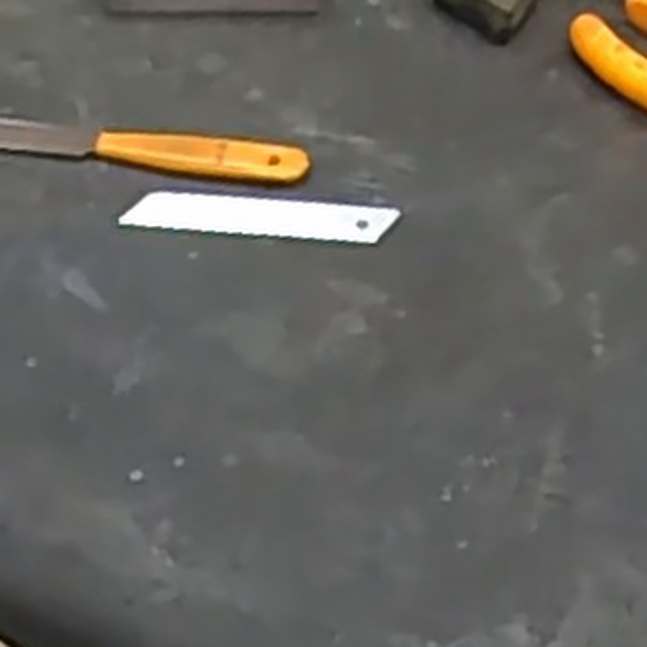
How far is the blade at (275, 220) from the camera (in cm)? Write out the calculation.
Edges: (130, 207), (393, 225)
Physical size ≈ 10.2 cm
Apparent size = √((393 - 130)² + (225 - 207)²) = 264 px
Focal length ≈ 1400 px
Depth = focal length · physical size / apparent size = 1400 · 10.2 / 264 = 54.1 cm
